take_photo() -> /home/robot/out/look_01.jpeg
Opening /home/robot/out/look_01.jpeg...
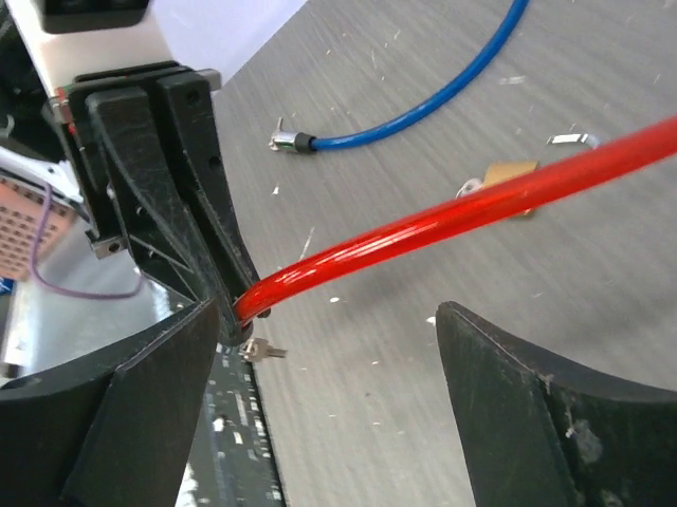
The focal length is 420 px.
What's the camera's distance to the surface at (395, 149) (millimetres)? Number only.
441
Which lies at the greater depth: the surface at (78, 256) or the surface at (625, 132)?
surface at (78, 256)
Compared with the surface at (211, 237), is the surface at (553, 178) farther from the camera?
no
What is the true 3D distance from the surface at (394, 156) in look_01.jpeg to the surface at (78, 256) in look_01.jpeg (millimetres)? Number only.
680
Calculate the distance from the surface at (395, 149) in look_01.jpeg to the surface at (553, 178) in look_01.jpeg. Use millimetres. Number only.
320
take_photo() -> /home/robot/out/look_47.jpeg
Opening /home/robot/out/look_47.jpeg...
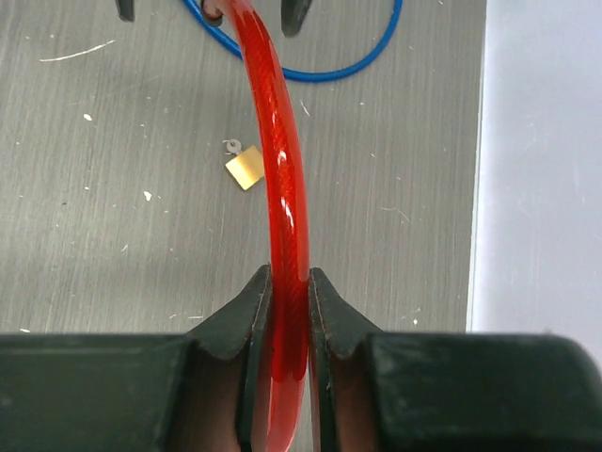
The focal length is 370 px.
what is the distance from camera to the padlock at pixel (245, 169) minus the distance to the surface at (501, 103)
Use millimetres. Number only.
-173
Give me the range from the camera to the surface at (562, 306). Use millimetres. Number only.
503
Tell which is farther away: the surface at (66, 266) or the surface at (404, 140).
surface at (404, 140)
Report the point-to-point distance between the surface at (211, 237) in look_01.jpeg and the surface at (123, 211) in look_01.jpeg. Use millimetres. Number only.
48
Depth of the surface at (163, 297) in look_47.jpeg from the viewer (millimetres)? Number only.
427
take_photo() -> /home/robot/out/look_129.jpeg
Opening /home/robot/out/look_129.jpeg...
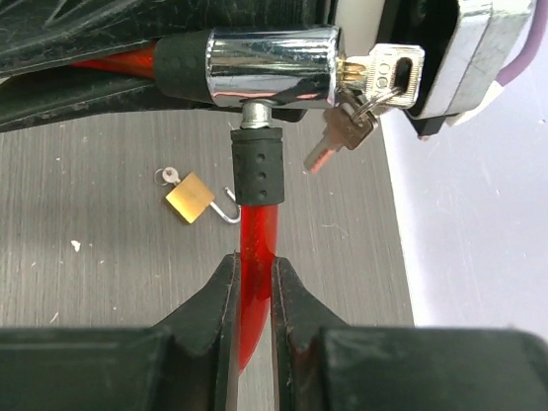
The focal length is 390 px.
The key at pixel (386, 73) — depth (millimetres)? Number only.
120
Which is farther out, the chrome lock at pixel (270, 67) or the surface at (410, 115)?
surface at (410, 115)
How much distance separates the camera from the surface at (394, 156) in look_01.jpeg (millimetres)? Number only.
439
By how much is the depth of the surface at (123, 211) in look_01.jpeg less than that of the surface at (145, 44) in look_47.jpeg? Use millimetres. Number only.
229
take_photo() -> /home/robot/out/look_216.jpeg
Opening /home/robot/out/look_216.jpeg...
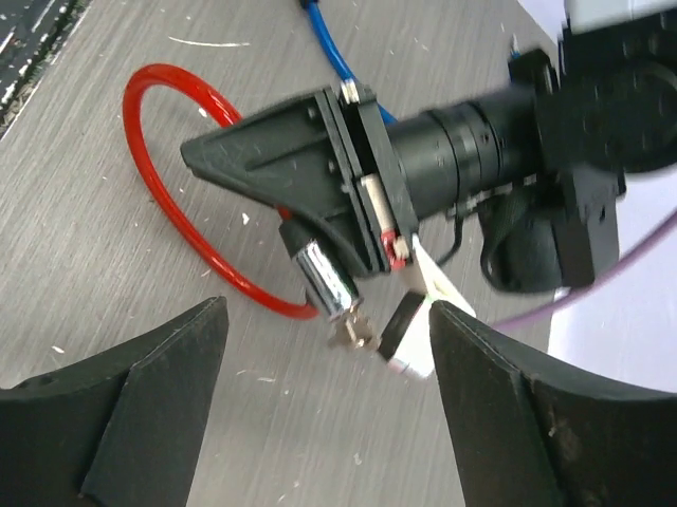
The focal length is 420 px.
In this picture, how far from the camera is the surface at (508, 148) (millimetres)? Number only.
220
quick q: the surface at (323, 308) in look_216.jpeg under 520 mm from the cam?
yes
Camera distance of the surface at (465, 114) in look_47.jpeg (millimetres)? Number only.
634
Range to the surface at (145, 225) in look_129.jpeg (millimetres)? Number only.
392
